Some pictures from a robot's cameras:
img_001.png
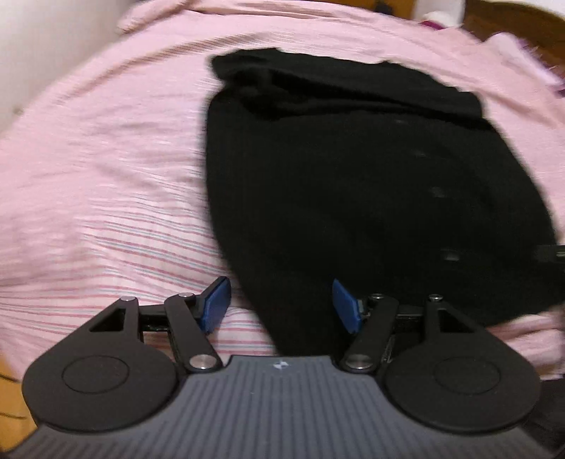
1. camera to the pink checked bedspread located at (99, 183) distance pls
roughly 20.0 cm
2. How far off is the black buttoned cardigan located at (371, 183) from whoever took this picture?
roughly 21.3 cm
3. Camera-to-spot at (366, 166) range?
roughly 22.7 cm
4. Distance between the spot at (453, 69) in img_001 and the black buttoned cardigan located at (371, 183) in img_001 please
roughly 63.6 cm
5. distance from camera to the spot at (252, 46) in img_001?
roughly 45.1 cm
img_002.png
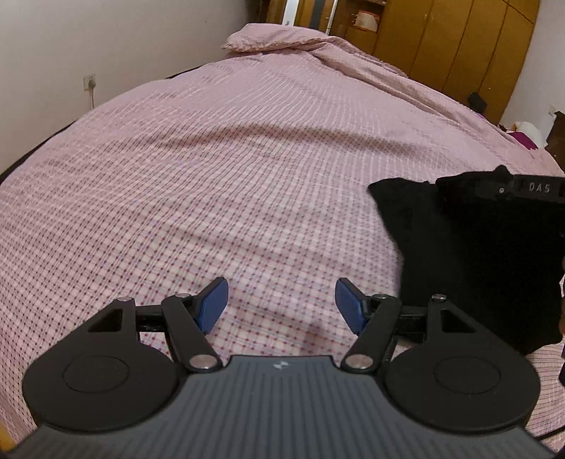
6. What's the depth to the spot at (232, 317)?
roughly 17.7 cm
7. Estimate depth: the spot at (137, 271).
roughly 17.9 cm
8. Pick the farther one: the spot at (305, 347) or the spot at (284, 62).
the spot at (284, 62)
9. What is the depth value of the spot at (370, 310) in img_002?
roughly 10.1 cm
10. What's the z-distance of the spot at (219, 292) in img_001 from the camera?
roughly 12.2 cm
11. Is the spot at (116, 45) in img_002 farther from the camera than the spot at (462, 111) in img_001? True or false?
true
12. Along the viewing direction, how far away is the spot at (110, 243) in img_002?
roughly 18.7 cm
